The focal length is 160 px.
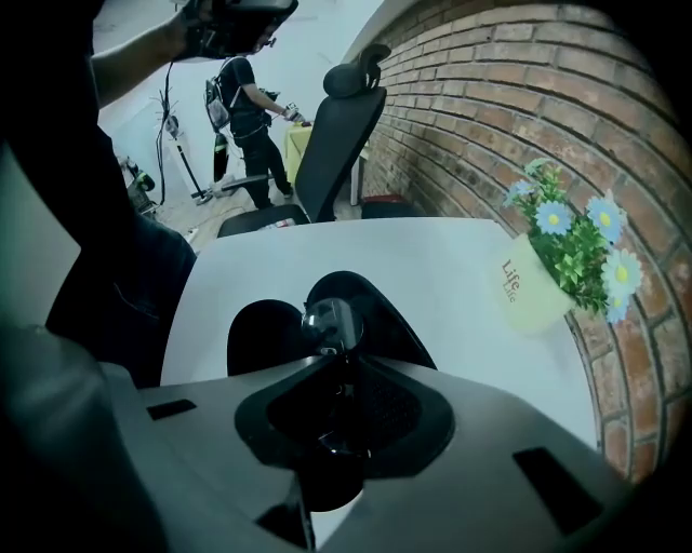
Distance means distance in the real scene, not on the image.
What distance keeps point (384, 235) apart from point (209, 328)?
0.259m

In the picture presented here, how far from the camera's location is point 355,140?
33.2 centimetres

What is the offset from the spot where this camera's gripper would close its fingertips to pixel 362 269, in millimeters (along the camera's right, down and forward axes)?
(26, -62, 93)

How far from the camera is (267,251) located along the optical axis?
0.215 m

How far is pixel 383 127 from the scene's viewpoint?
796mm

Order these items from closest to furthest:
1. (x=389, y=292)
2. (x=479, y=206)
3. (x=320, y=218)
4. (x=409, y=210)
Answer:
(x=389, y=292) < (x=479, y=206) < (x=320, y=218) < (x=409, y=210)

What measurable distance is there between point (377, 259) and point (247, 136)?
143.9 cm

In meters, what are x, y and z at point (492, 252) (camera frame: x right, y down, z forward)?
(0.252, -0.042, 0.228)

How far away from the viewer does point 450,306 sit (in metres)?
0.171

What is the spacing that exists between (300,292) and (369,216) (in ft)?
1.946

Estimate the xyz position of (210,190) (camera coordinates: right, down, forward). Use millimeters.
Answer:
(-2138, -1342, 1931)

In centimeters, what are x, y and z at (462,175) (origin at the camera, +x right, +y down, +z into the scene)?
(33.5, -29.5, 37.4)

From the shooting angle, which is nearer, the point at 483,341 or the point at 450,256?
the point at 483,341

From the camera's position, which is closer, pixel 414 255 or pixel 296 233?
pixel 414 255

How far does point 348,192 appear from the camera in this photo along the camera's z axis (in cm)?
184.5

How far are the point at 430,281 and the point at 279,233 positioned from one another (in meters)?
0.226

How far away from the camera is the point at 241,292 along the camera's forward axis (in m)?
0.176

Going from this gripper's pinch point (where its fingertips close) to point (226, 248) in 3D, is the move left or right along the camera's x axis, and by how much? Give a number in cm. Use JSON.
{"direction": "left", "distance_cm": 18.1}

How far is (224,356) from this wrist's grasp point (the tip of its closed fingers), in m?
0.124

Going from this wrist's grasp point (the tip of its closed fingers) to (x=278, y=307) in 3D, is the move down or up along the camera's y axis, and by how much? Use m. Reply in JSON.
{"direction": "up", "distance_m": 0.024}

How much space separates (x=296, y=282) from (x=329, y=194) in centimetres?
36.4

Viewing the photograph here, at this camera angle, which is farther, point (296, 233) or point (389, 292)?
point (296, 233)

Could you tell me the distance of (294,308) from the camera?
0.152 meters

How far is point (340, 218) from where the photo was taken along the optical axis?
1549 millimetres

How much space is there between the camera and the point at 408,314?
0.542 ft

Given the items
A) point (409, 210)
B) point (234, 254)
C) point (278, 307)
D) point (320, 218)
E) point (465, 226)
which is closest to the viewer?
point (278, 307)

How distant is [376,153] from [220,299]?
4.137ft
